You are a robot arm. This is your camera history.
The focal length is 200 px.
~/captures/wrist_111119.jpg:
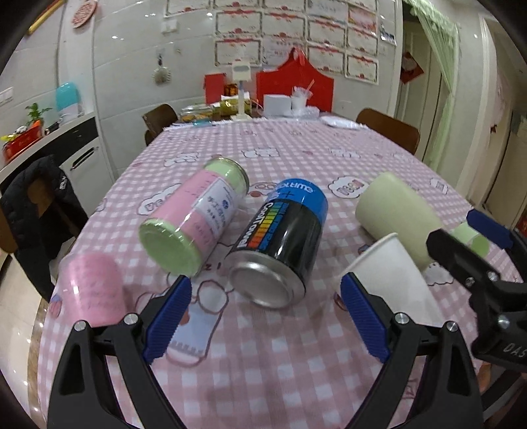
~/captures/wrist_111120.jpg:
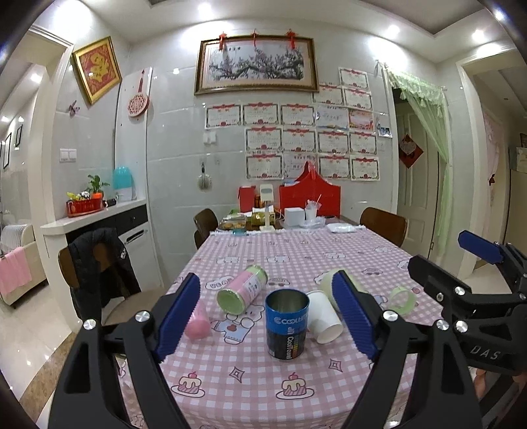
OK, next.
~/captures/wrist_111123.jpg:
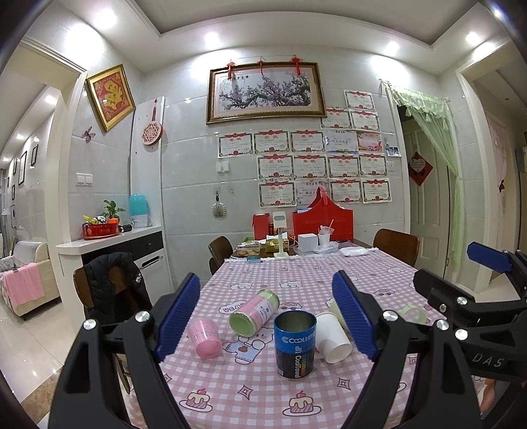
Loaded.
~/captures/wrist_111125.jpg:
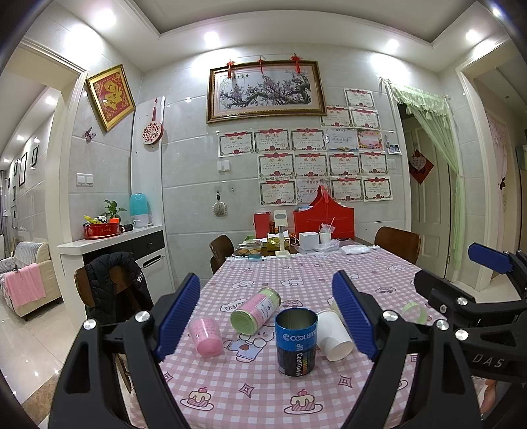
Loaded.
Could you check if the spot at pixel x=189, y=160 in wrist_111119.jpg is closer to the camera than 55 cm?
yes
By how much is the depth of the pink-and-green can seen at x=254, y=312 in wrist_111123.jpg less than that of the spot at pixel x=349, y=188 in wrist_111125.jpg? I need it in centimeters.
106.6 cm
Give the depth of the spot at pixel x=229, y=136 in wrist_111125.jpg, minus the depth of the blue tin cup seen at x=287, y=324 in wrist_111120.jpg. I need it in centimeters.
122.8 cm
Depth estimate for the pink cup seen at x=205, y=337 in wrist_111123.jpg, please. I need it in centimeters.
31.8 cm
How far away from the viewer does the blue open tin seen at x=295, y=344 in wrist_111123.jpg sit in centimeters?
24.7 cm
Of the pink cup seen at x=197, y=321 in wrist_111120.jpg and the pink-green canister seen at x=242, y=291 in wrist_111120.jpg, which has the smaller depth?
the pink cup
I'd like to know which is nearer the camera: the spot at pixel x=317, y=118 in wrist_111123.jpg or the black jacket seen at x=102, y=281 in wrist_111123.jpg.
the black jacket seen at x=102, y=281 in wrist_111123.jpg
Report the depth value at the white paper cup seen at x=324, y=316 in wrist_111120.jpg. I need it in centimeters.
30.9 cm
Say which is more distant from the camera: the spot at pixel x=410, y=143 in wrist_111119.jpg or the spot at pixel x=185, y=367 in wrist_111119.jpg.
the spot at pixel x=410, y=143 in wrist_111119.jpg
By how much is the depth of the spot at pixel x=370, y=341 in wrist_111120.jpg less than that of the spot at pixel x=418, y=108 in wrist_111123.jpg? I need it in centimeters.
125.0 cm
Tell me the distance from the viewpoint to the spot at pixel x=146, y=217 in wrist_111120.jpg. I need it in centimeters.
146.1 cm
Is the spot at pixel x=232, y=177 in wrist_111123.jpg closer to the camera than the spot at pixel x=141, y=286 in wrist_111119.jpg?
no
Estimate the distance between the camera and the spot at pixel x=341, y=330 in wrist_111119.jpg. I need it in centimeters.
14.2 cm
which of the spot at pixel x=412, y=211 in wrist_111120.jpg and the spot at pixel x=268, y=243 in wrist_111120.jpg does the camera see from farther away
the spot at pixel x=412, y=211 in wrist_111120.jpg
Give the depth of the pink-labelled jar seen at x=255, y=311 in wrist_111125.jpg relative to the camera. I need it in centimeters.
39.9 cm
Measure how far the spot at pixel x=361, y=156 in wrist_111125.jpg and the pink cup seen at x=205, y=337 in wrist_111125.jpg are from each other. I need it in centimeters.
160.1 cm
